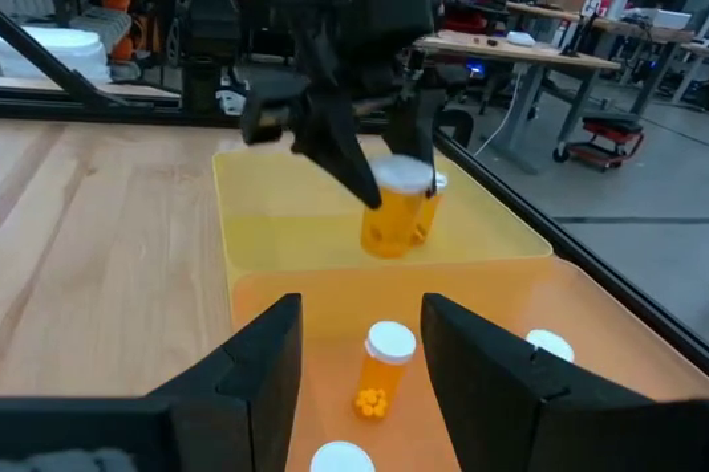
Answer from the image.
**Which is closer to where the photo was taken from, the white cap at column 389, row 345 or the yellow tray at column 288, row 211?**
the white cap

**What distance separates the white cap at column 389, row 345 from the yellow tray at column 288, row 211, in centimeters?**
24 cm

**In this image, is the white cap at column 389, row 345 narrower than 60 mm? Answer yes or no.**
yes

